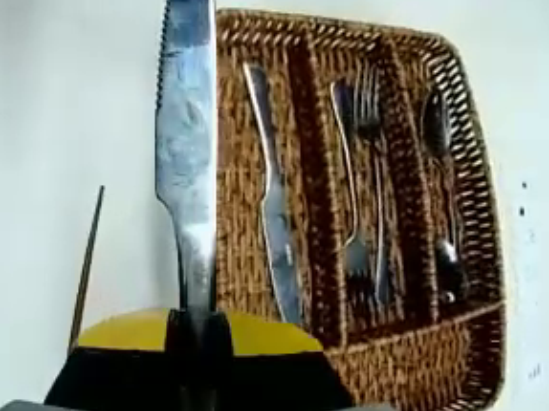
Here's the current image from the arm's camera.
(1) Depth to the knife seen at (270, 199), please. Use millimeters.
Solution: 307 millimetres
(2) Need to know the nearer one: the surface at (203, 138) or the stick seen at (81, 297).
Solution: The surface at (203, 138)
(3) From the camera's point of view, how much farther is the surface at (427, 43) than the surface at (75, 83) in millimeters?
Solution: 70 millimetres
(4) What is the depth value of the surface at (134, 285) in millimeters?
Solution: 273 millimetres
